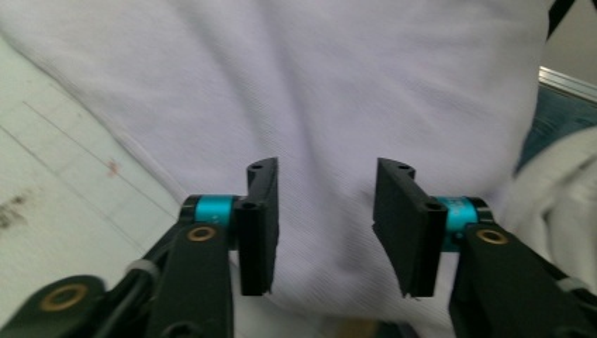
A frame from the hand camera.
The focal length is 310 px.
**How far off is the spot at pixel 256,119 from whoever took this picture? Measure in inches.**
7 in, roughly.

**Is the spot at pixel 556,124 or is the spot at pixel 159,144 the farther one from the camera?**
That would be the spot at pixel 556,124.

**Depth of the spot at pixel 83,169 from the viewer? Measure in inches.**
The camera is 7 in from the spot at pixel 83,169.

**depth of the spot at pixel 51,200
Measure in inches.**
6 in from the camera.

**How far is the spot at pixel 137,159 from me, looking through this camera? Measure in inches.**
7 in or so.

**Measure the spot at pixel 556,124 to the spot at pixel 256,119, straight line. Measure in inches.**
Looks like 12 in.

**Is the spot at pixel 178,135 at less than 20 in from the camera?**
yes

